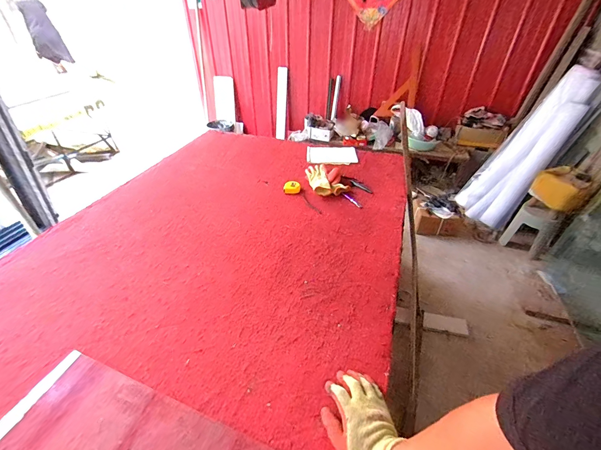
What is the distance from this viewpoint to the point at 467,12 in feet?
6.645

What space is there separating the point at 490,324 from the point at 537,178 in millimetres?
1238

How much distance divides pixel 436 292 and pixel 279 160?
1.311 metres

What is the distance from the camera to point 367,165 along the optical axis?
1423 millimetres

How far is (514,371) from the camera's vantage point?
59.99 inches

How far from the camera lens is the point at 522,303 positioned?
6.170 ft

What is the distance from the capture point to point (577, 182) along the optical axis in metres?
1.995

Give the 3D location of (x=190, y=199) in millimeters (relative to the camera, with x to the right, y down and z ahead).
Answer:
(-450, -103, 1190)

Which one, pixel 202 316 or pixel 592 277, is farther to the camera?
pixel 592 277

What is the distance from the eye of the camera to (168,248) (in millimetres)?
971

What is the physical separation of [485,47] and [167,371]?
2881mm

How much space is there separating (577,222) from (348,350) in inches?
93.09

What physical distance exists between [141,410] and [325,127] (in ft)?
8.736

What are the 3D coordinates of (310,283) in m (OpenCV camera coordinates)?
(0.030, 0.173, 0.854)

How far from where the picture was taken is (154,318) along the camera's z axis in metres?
0.766

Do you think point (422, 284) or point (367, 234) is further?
point (422, 284)

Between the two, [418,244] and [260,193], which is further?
[418,244]

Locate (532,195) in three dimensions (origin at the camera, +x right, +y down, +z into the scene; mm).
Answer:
(1737, -218, 2168)

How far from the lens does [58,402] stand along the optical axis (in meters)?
0.606

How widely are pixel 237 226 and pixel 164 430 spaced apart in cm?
64.3

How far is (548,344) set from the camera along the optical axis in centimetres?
166.8

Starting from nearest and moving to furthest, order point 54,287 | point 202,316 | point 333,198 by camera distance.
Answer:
point 202,316, point 54,287, point 333,198

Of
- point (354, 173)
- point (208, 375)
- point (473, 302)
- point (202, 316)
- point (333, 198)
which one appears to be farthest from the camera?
point (473, 302)
